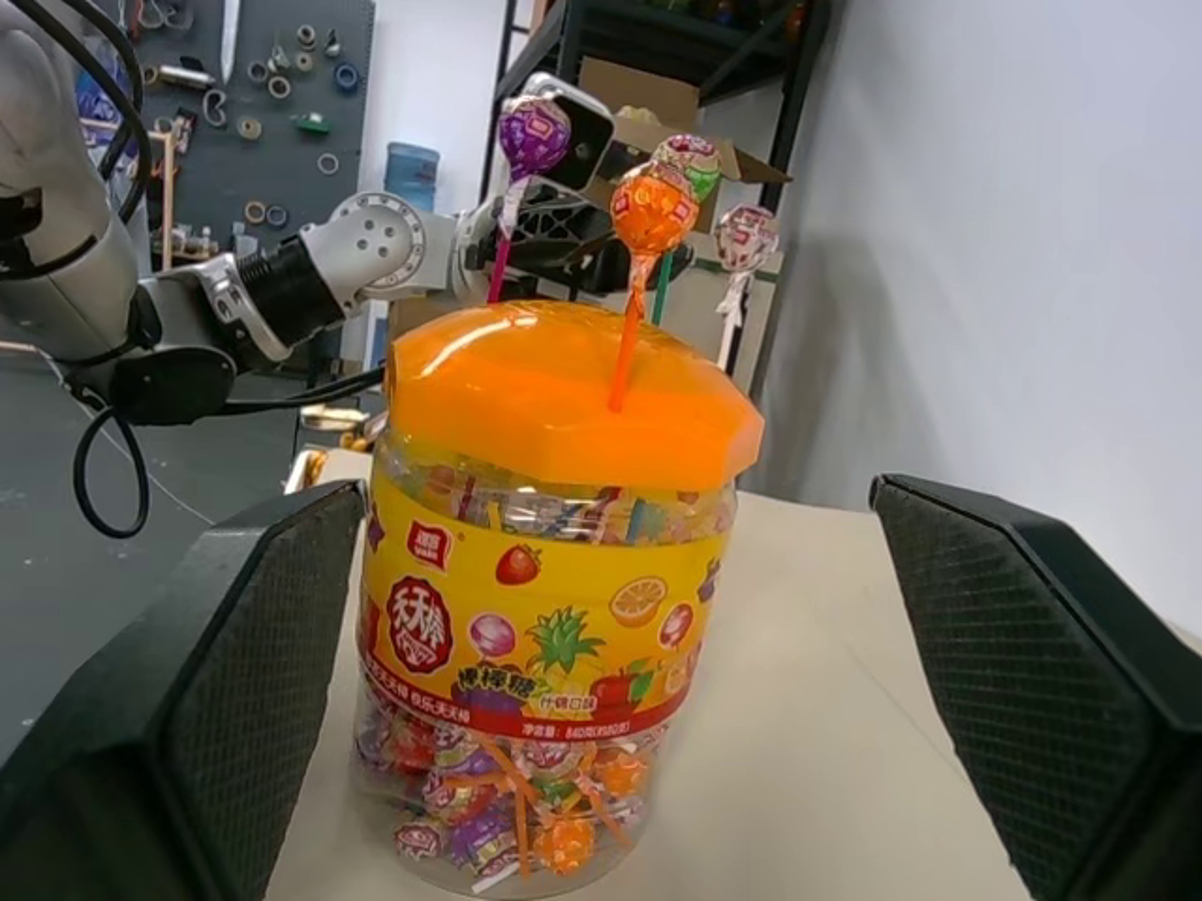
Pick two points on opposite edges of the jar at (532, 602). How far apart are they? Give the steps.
True size ≈ 12.3 cm
Opposite edges: (366, 556), (699, 648)
Apparent size = √((699 - 366)² + (648 - 556)²) = 345 px
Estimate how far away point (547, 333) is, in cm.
24.8
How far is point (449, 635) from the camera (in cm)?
23.8
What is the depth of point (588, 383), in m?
0.23
